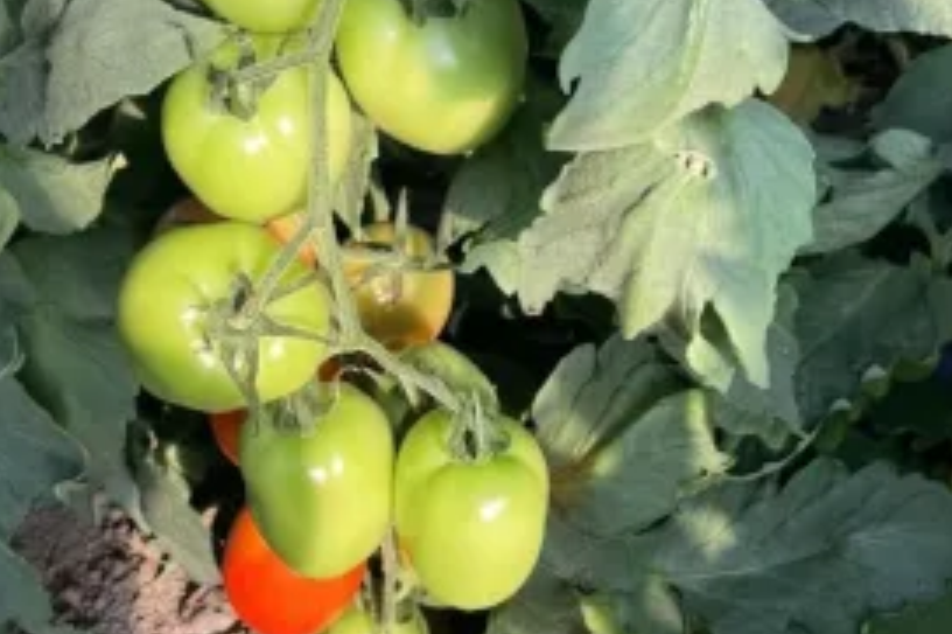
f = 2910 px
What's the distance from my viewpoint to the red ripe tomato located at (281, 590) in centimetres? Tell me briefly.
89.2 centimeters, roughly.

